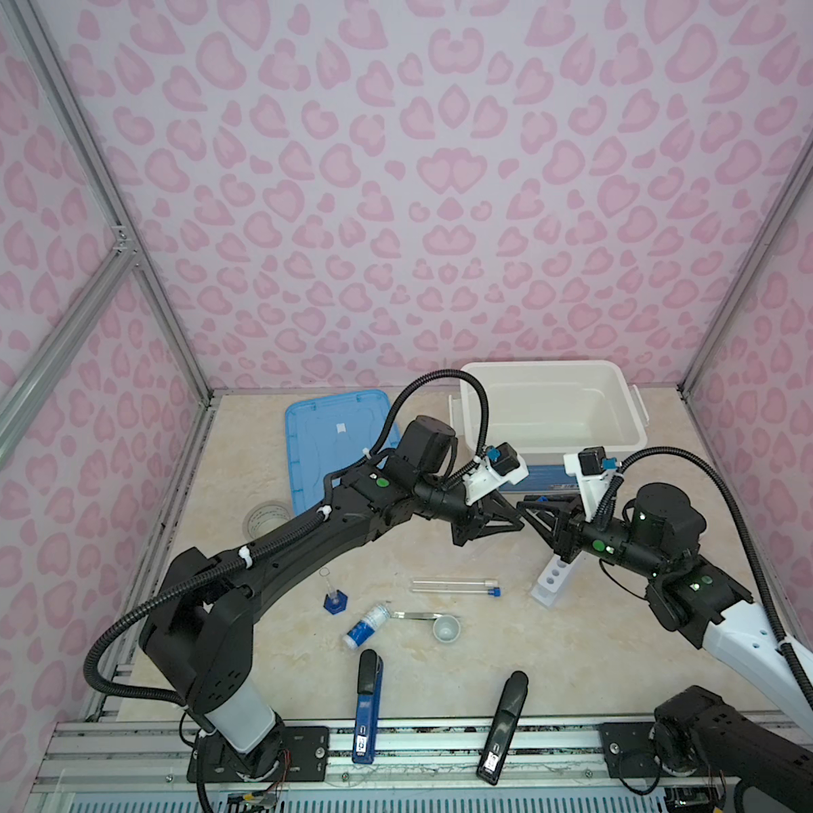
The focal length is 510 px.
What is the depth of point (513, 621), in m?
0.88
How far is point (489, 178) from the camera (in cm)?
89.6
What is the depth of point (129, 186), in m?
0.89
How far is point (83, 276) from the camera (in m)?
0.84
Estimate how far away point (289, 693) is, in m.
0.81
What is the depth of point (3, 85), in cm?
69.5
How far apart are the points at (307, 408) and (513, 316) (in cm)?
51.6
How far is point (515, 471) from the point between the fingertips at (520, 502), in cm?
9.0
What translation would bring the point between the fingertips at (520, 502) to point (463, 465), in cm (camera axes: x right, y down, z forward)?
-9.0, -5.9, -8.4
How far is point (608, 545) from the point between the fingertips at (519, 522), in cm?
13.6
